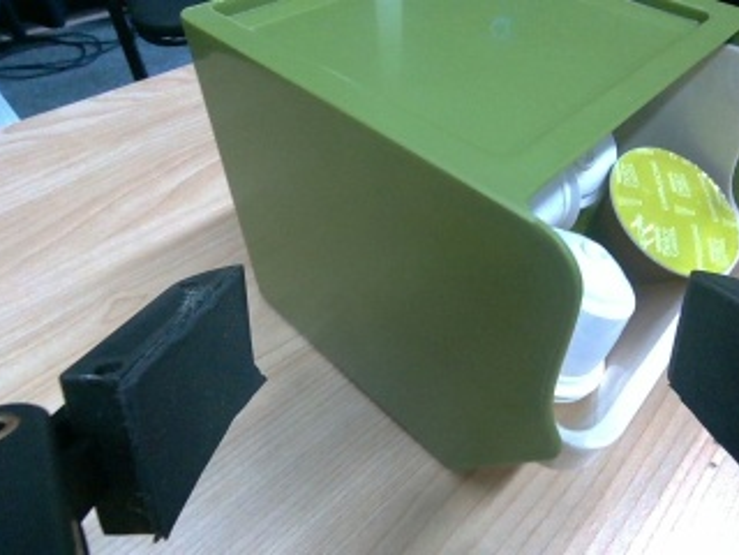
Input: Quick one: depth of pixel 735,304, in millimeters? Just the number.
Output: 68
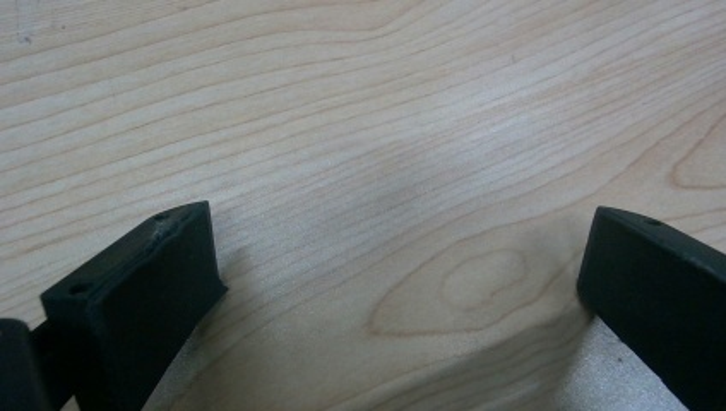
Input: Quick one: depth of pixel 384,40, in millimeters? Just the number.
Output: 133
